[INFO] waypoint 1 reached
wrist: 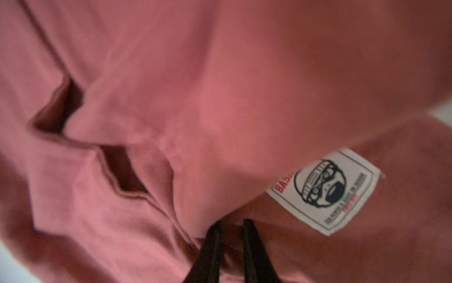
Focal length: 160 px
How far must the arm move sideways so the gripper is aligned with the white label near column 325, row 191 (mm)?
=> Right by 50 millimetres.
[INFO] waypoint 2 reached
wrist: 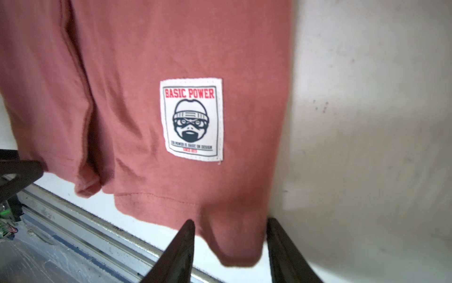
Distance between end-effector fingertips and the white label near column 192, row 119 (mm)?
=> 64 millimetres.
